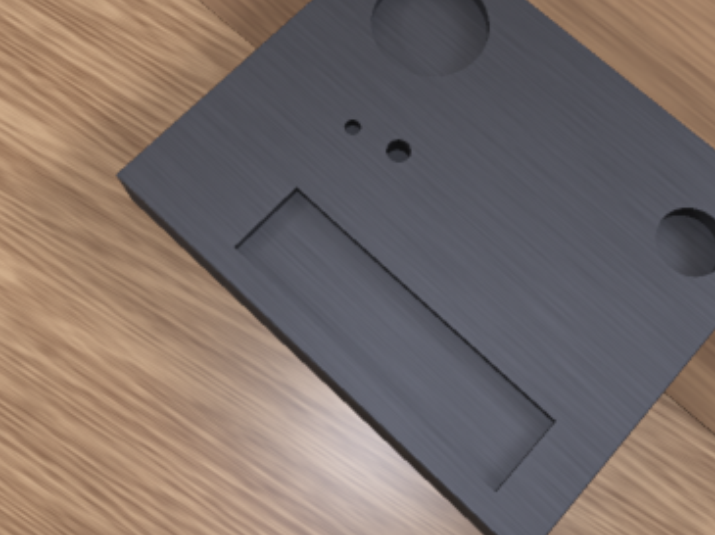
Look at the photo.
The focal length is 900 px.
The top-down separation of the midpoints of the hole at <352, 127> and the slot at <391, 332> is 7.3 cm.
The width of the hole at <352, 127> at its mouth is 0.6 cm.
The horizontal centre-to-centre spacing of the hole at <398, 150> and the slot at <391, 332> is 6.3 cm.
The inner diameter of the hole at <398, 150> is 0.9 cm.
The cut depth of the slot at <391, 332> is 0.4 cm.
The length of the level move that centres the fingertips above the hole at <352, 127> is 12.6 cm.
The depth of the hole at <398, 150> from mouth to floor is 0.9 cm.
